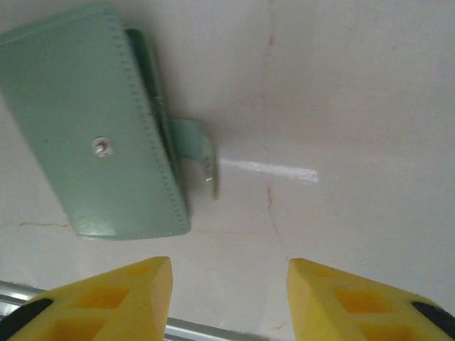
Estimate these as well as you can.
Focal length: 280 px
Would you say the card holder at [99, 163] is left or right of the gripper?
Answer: left
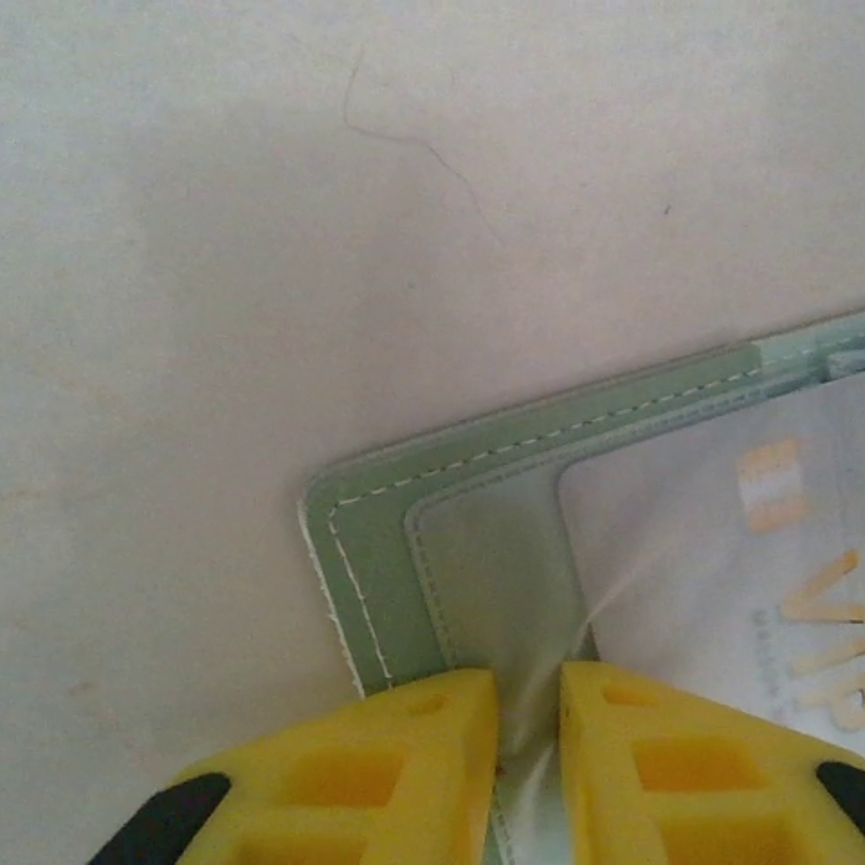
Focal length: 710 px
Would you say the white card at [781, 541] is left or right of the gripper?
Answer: right
